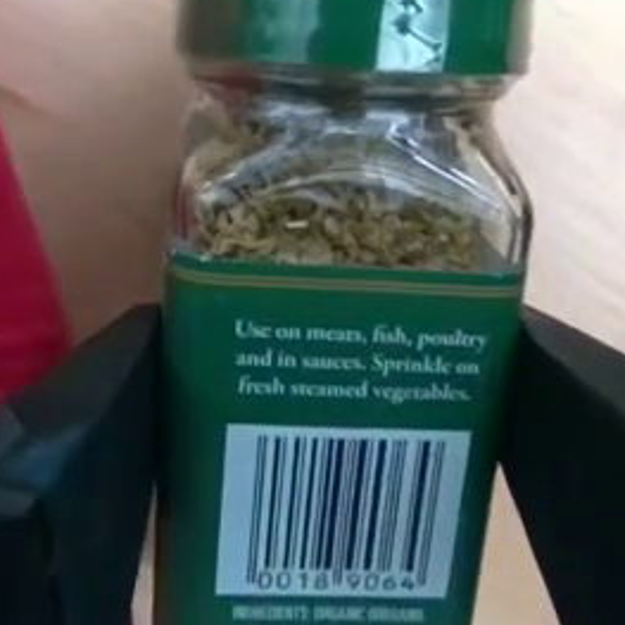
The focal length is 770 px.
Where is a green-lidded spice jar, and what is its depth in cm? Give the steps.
Position in the image: (355, 212)
Opposite edges: (170, 284), (519, 299)
Apparent size = sqrt((519 - 170)^2 + (299 - 284)^2) = 349 px
True size ≈ 3.9 cm
Distance from the camera = focal length * true size / apparent size = 770 * 3.9 / 349 = 8.6 cm
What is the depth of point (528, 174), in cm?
14.3
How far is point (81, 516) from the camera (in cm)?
6.6
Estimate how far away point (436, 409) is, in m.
0.087
